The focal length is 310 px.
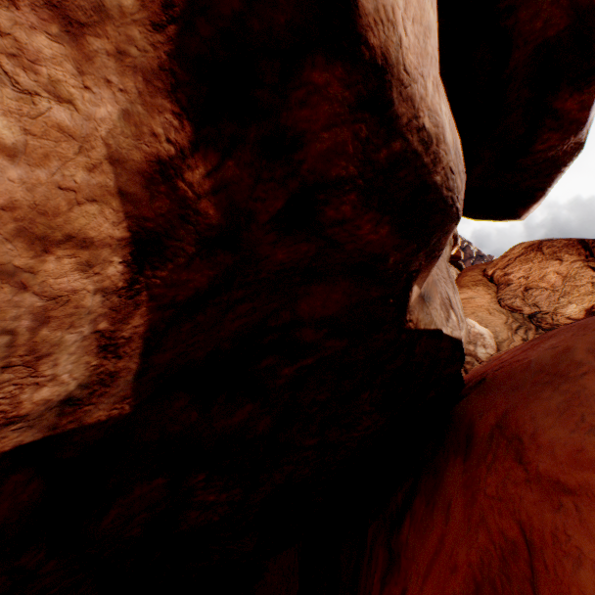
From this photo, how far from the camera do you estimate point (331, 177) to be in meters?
2.06

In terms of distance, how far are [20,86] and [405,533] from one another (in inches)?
155

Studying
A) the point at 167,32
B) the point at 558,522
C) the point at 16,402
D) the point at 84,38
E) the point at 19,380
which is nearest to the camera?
the point at 84,38

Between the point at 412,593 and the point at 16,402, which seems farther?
the point at 412,593

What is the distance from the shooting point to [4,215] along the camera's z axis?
4.03 feet

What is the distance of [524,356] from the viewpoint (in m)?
5.41

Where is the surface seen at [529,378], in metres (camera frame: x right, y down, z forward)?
(1.78, 0.62, 2.43)

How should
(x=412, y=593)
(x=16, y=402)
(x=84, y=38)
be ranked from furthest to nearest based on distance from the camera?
(x=412, y=593)
(x=16, y=402)
(x=84, y=38)

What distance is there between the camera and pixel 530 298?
3594cm

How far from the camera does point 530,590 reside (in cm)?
153

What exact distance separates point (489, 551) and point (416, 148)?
2536mm

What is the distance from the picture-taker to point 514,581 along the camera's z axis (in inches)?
63.8

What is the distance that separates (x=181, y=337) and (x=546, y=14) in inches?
201

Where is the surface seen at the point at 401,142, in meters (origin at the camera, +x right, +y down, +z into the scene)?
(0.70, -1.04, 2.12)

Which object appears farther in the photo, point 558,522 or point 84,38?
point 558,522

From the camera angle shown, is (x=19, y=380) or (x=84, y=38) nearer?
(x=84, y=38)

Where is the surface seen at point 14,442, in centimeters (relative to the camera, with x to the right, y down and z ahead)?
(-204, 104, 221)

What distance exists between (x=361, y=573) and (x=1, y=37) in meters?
5.33

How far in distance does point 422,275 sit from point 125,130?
2.87 metres

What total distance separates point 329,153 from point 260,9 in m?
0.76

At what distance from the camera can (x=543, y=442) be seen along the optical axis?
192cm

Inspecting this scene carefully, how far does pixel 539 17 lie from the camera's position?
3480 mm

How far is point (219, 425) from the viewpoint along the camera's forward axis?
3274 mm
